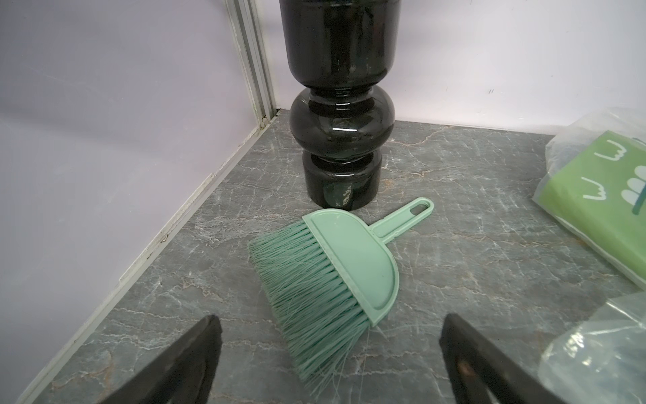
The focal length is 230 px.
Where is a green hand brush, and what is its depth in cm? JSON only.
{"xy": [350, 262], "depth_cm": 21.4}
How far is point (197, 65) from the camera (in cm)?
32.3
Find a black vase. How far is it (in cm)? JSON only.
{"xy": [341, 122], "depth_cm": 20.6}
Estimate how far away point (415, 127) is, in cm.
37.6
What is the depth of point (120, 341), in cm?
18.6
